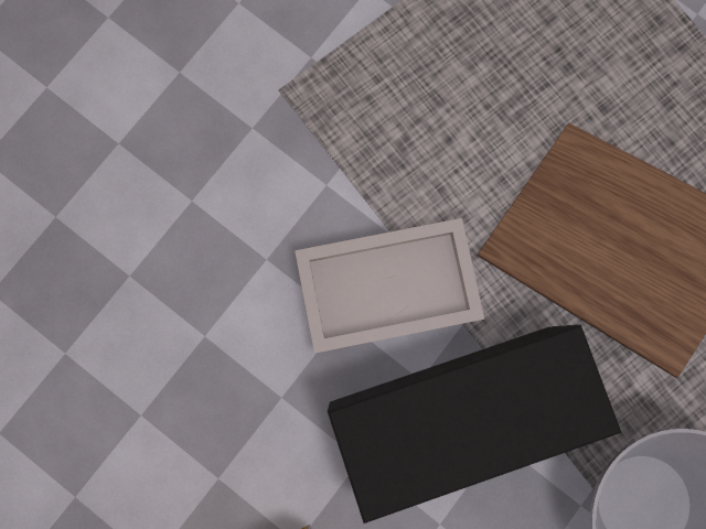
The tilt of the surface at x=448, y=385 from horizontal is 0°.
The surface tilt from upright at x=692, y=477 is 26°.
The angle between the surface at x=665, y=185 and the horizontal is 14°.
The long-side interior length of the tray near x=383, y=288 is 7.4 cm.
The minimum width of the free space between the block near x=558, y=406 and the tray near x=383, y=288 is 1.5 cm.
